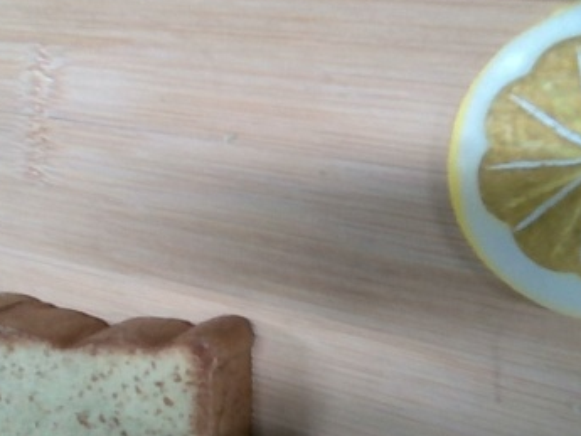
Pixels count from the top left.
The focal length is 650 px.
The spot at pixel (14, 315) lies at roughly 169 mm from the camera.
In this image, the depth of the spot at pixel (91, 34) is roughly 163 mm.
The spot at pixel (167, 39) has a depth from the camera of 156 mm.
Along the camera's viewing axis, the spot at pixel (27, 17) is 169 mm out.
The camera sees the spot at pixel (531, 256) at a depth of 129 mm.
